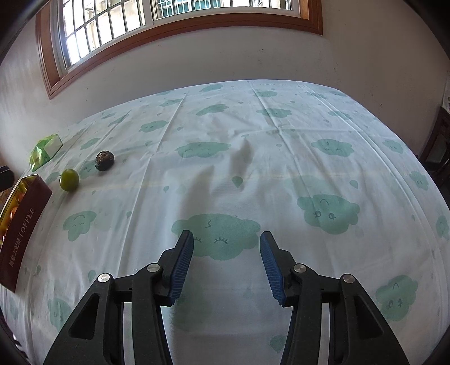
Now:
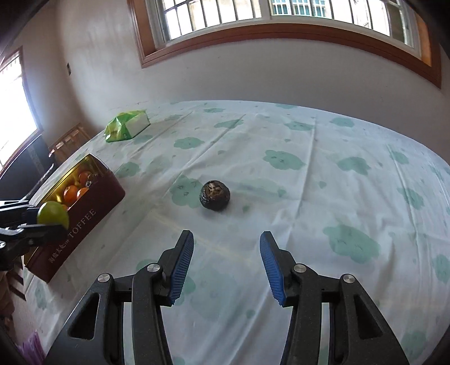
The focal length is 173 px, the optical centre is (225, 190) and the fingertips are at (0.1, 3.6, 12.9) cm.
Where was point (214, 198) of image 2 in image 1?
[102, 160]
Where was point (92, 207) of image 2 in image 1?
[30, 206]
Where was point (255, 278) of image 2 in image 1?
[130, 192]
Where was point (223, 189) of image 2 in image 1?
[107, 153]
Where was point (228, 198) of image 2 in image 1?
[112, 158]
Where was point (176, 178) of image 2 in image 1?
[82, 164]
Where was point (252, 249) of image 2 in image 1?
[128, 178]
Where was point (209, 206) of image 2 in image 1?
[101, 168]
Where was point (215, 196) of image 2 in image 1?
[103, 158]
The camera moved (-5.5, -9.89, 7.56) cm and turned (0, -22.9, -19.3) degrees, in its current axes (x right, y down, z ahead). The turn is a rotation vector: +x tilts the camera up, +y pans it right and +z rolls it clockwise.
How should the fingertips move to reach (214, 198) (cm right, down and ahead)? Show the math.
Same point in image 1: (102, 160)
Lens distortion: too large to triangulate
Depth by eye ≈ 19.1 cm
Right of the camera = (x - centre x) * depth / focal length = (214 - 225) * 19.1 / 173 = -1.2 cm
Down from the camera = (y - centre y) * depth / focal length = (198 - 190) * 19.1 / 173 = 0.9 cm
Offset = (right, down, depth) - fingertips = (-1.2, 0.9, 19.1) - (0.1, 3.6, 12.9) = (-1.3, -2.7, 6.2) cm
Between the fingers? no
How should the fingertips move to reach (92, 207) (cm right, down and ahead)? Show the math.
Same point in image 1: (30, 206)
Lens distortion: too large to triangulate
Depth by eye ≈ 19.7 cm
Right of the camera ≈ -19.4 cm
Down from the camera ≈ 2.5 cm
Offset = (right, down, depth) - fingertips = (-19.4, 2.5, 19.7) - (0.1, 3.6, 12.9) = (-19.5, -1.1, 6.8) cm
Between the fingers? no
